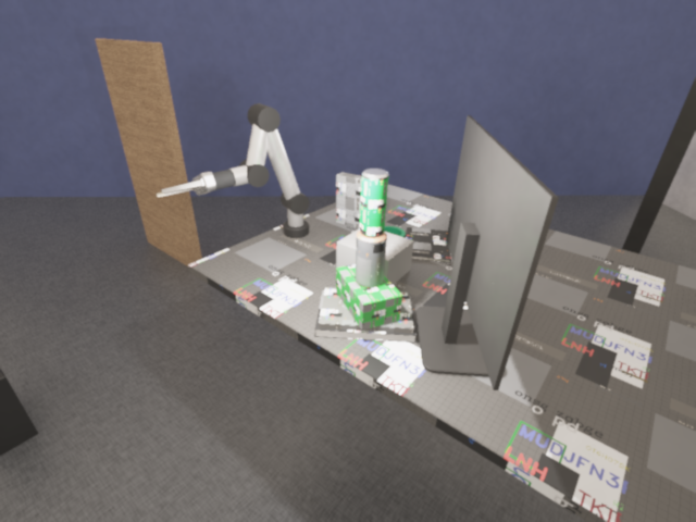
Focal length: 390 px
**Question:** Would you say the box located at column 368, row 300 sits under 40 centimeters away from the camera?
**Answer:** No

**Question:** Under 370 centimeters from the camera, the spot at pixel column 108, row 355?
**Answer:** Yes

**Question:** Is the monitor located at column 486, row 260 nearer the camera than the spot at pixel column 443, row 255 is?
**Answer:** Yes

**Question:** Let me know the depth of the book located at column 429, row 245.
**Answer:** Measured from the camera, the book located at column 429, row 245 is 127.4 centimeters away.

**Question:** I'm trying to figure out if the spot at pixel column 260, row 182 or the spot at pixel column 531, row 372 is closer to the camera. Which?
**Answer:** Of the spot at pixel column 260, row 182 and the spot at pixel column 531, row 372, nearest the camera position is the spot at pixel column 531, row 372.

